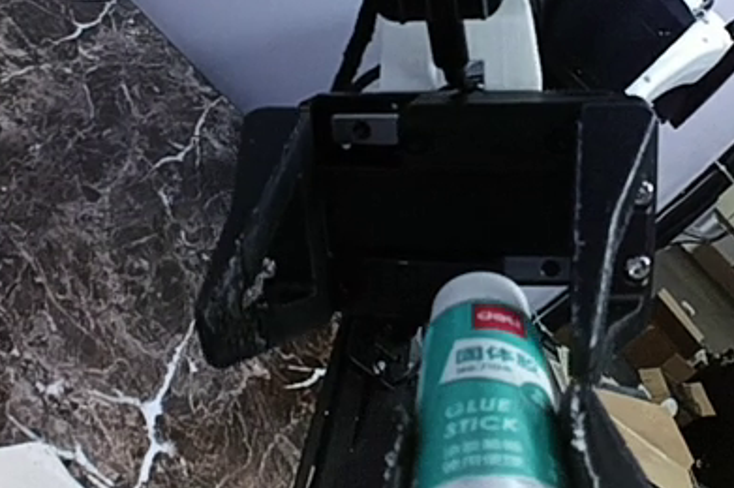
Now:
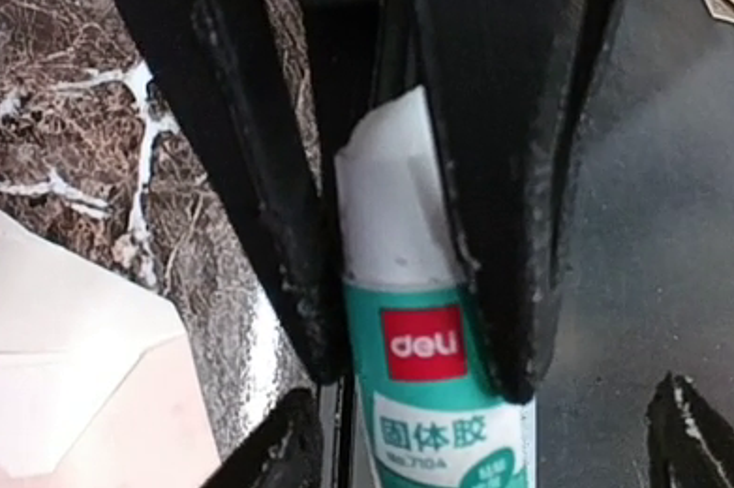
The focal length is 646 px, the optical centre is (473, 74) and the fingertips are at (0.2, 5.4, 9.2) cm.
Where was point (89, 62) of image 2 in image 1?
[117, 385]
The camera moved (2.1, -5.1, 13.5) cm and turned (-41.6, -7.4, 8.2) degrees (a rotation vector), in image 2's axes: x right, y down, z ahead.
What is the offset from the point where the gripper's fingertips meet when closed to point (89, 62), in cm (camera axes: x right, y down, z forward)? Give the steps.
Match in image 1: (117, 385)
Lens distortion: large, but it mostly cancels out here
Without the rotation = (117, 385) rotated by (41.6, 7.4, -8.2) degrees = (253, -76)
Shift in x = 253 - 89 = 164 px
Pixels from centre = 253 - 473 = -220 px
Depth = (focal length * move right - pixels from centre * move ahead) / shift = (646 * 2.1 - (-220) * 13.5) / 164 = (1356.6 - (-2970)) / 164 = 4326.6 / 164 = 26.4 cm
Right of the camera ≈ -17.9 cm
Down from the camera ≈ -0.5 cm
From the fingertips = (right, down, depth) - fingertips = (-17.9, -0.5, 26.4) - (0.2, 5.4, 9.2) = (-18.1, -5.9, 17.2) cm
If I closed now, would that point be between the fingertips? no
